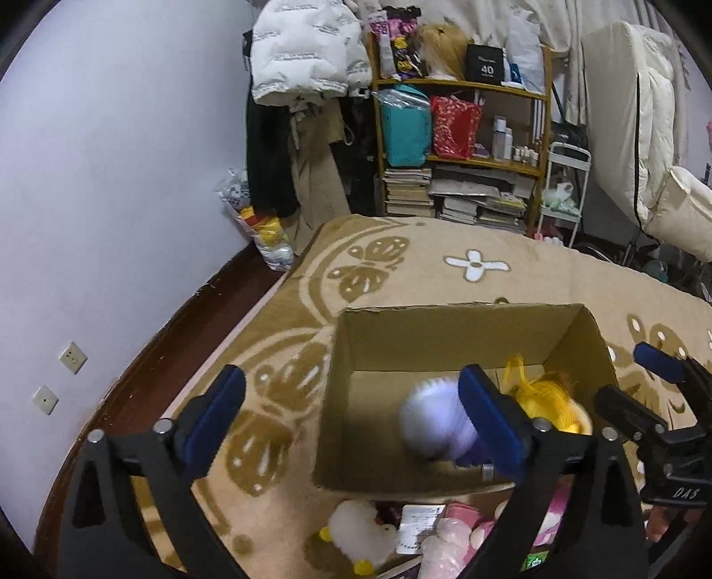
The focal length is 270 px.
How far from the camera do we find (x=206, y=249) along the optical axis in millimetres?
1042

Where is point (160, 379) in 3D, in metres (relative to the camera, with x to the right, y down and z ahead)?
(-0.748, 0.345, 0.841)

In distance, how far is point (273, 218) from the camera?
3.518 ft

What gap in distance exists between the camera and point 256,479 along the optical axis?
0.735ft

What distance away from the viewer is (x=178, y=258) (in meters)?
0.919

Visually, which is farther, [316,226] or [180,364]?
[316,226]

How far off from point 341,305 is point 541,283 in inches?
13.13

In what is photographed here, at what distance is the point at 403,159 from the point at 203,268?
942 mm

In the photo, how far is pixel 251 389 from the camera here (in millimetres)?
306

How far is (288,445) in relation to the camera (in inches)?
9.89

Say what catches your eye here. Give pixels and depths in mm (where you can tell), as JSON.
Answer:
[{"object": "purple-and-white plush toy", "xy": [427, 419]}, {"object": "open cardboard box", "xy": [445, 334], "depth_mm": 240}, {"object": "yellow plush toy", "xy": [548, 397]}, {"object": "cluttered shelf", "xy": [463, 134], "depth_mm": 874}]

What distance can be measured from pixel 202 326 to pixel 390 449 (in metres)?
1.063

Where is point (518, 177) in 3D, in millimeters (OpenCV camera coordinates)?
(713, -483, 948)

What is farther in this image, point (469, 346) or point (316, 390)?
point (316, 390)

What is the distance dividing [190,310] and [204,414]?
1.126 meters

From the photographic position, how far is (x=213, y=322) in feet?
3.490

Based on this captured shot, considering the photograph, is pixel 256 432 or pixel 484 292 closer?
pixel 256 432

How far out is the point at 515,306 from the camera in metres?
0.209
